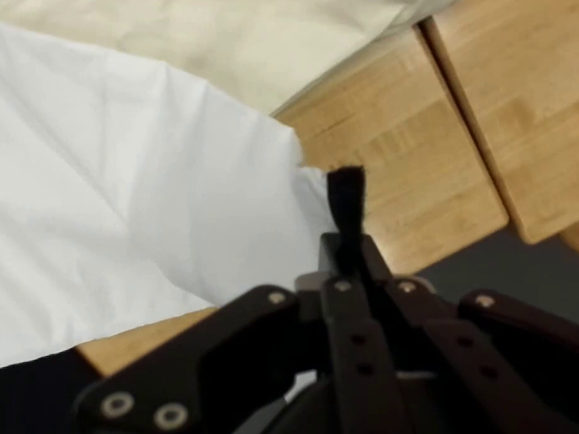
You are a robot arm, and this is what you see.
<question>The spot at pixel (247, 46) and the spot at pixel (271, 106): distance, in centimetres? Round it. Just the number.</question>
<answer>5</answer>
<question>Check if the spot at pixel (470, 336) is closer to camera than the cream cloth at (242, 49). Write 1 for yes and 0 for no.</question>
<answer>1</answer>
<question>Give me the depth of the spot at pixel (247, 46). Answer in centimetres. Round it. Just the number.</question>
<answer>34</answer>
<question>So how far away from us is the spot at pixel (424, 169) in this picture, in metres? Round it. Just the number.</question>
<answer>0.38</answer>
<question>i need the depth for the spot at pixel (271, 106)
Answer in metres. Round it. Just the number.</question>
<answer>0.35</answer>
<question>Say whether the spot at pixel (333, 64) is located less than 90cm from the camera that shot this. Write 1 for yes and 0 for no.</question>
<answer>1</answer>
